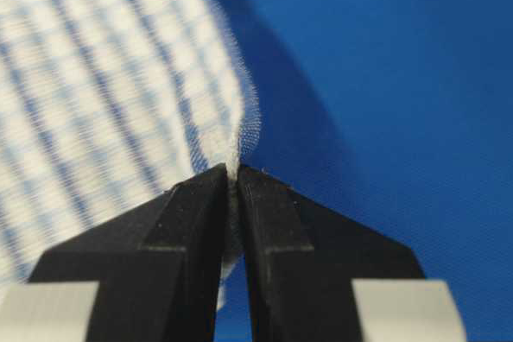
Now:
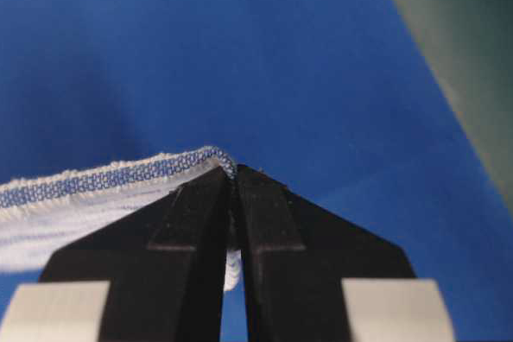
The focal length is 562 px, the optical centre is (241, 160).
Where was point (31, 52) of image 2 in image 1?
out of view
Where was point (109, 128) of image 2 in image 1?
out of view
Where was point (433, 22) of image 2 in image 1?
out of view
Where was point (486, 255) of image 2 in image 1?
out of view
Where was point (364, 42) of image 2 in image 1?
out of view
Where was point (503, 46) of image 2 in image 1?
out of view
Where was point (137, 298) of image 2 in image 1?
on the gripper
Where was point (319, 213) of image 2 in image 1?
on the gripper
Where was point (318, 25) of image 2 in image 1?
out of view
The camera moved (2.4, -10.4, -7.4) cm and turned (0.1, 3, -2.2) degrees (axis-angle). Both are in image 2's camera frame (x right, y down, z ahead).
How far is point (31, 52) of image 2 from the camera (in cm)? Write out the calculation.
Same point in image 1: out of view, so can't triangulate
Estimated depth ≈ 32.9 cm
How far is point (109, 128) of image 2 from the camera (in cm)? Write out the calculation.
Same point in image 1: out of view, so can't triangulate
Estimated depth ≈ 31.8 cm
